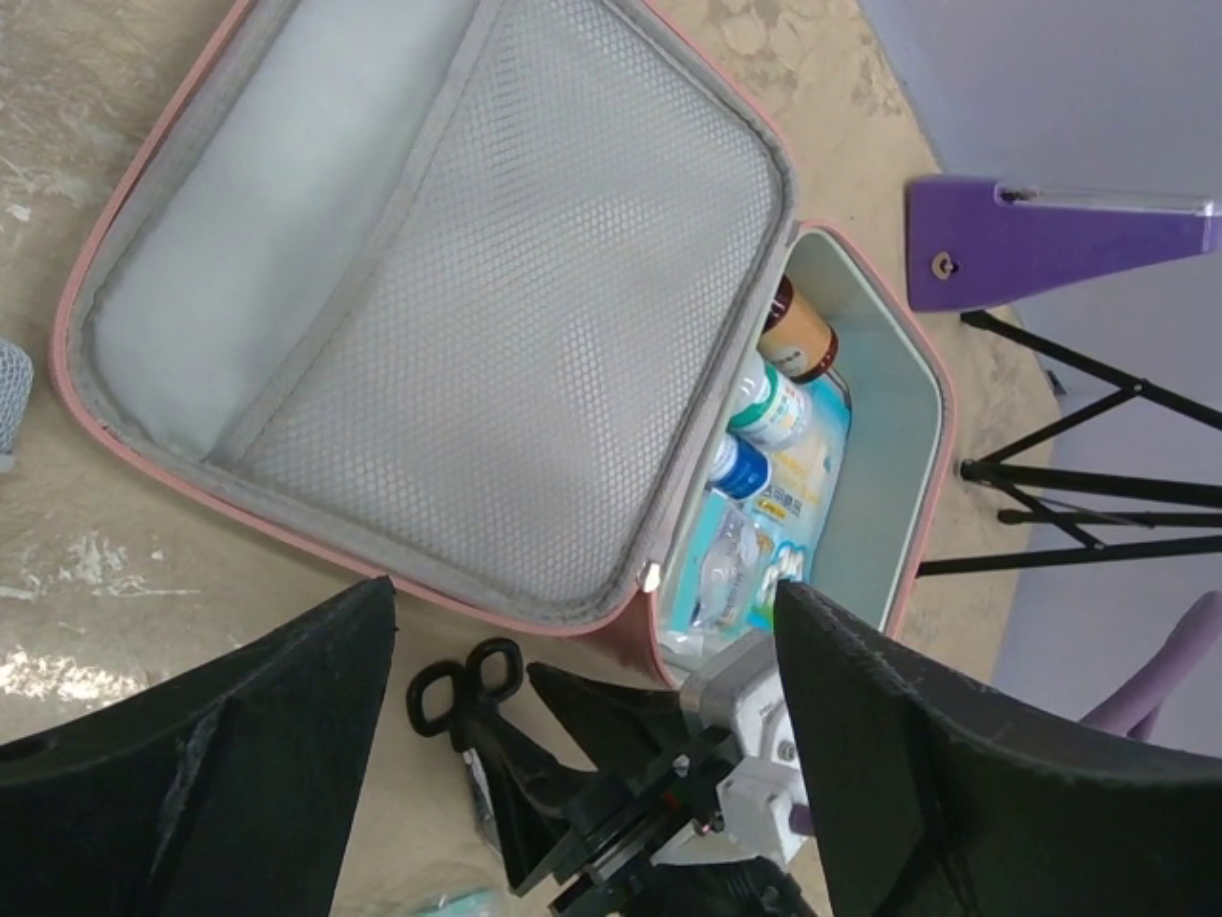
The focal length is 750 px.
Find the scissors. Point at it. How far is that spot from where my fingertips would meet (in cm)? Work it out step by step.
Where the fingertips would meet: pixel (581, 588), depth ≈ 14.8 cm
Scissors: pixel (464, 677), depth ≈ 35.5 cm
Forward = object depth - fingertip depth = 35.5 - 14.8 = 20.7 cm
Right of the fingertips ≈ -6.7 cm
Down from the fingertips ≈ 7.7 cm
Total distance = sqrt(forward^2 + right^2 + down^2) = sqrt(20.7^2 + (-6.7)^2 + 7.7^2) = 23.1 cm
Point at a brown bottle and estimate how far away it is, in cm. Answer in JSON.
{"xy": [799, 342], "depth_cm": 43.7}
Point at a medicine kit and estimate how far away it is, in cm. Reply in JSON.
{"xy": [430, 268], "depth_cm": 27.2}
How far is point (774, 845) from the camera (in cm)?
18.7
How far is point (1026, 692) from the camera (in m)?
0.844
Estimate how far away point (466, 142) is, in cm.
27.6
